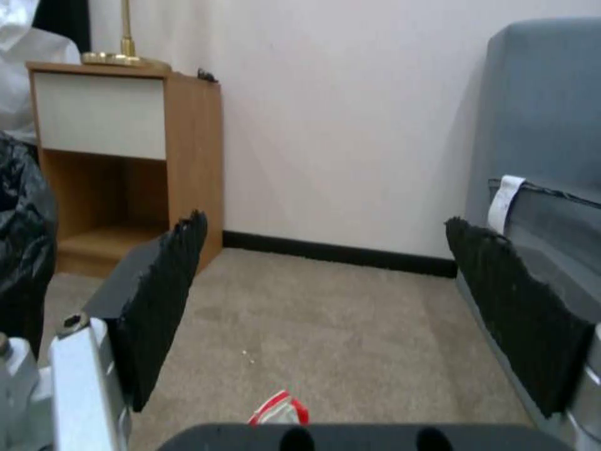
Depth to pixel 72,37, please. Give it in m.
1.06 m
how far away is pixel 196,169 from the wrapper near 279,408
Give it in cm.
64 cm
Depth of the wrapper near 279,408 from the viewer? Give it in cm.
45 cm
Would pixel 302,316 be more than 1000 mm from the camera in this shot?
no
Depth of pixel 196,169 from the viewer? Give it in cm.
91 cm
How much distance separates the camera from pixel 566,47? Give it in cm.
76 cm
